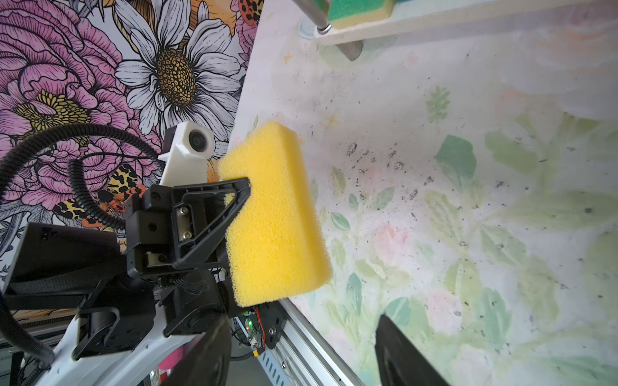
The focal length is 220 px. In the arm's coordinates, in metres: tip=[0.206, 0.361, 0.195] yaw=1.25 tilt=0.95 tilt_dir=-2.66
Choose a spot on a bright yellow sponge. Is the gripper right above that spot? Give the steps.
Bright yellow sponge: pixel (274, 214)
Going straight down, the gripper lands at: (425, 273)
Offset right in the picture ≈ -0.050 m
Offset up in the picture ≈ 0.051 m
Picture right, in the arm's axes = (cos(yaw), sin(yaw)) = (cos(1.25), sin(1.25)) = (0.315, 0.949)
Picture up, in the arm's axes = (-sin(yaw), cos(yaw)) = (-0.949, 0.315)
Move = offset right * picture right + offset up * picture up = -0.050 * (0.315, 0.949) + 0.051 * (-0.949, 0.315) = (-0.064, -0.031) m
New position = tip + move = (0.206, 0.361) + (-0.064, -0.031) = (0.142, 0.330) m
Length of the move = sqrt((-0.064)^2 + (-0.031)^2) = 0.071 m
Lined up (within 0.02 m)? 0.071 >= 0.02, so no
